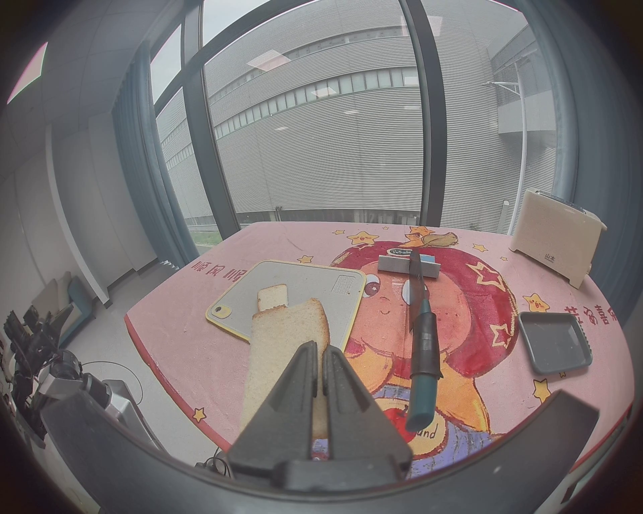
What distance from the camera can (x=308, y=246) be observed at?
459 mm

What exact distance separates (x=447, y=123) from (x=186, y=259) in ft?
7.764

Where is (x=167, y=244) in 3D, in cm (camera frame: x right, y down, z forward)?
(-164.8, -14.2, 152.1)

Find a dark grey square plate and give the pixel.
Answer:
(555, 341)

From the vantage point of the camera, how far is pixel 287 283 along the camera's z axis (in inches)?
12.89

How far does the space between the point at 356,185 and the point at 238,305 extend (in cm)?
85.1

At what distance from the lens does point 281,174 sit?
3.402 feet

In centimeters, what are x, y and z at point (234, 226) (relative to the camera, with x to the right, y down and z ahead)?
(-74.3, -26.9, 142.5)

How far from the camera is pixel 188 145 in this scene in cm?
115.8

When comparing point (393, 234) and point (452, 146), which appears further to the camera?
point (452, 146)

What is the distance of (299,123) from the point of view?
0.819 m

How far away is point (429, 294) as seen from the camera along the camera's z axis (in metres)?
0.255

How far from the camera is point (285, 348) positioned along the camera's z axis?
0.296 feet

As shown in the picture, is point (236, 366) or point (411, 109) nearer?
point (236, 366)

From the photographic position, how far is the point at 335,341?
0.688 feet

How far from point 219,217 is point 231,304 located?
4.092 ft

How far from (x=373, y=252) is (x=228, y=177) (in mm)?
1340
